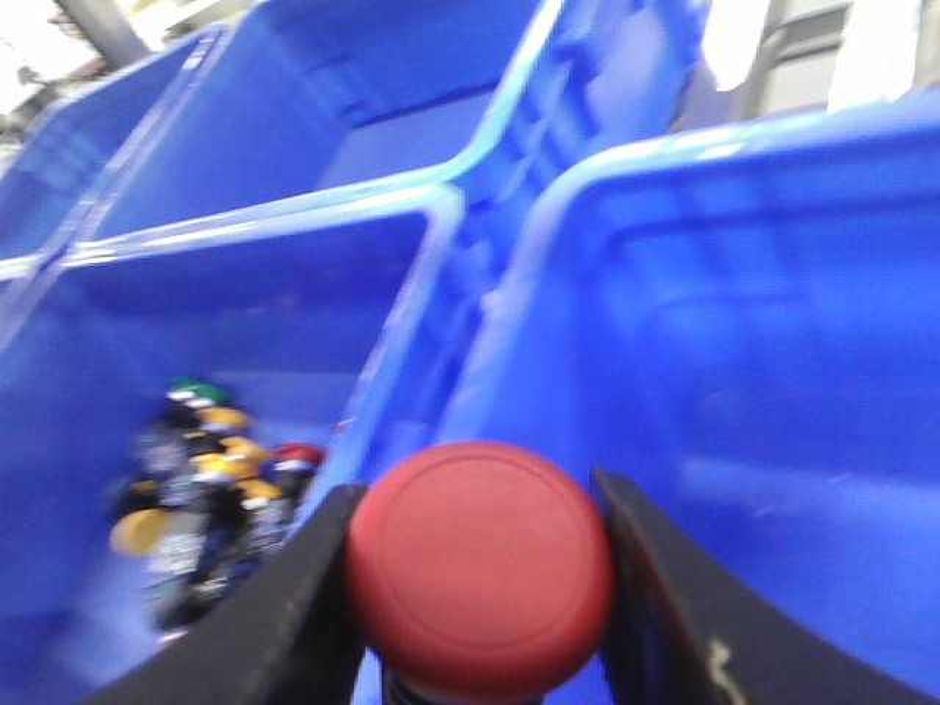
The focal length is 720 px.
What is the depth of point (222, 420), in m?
0.57
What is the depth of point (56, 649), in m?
0.56
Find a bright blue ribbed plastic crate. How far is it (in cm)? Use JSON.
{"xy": [710, 329], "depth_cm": 34.0}
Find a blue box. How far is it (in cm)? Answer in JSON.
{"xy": [85, 135], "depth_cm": 102.6}
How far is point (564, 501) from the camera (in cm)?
10.1
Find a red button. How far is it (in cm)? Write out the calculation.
Pixel: (481, 579)
Edge pixels: (347, 572), (611, 572)
Size in the image = 611 - 347 = 264 px
Real size ≈ 3.5 cm
Depth = focal length × real size / size in the image = 720 × 3.5 / 264 = 9.5 cm
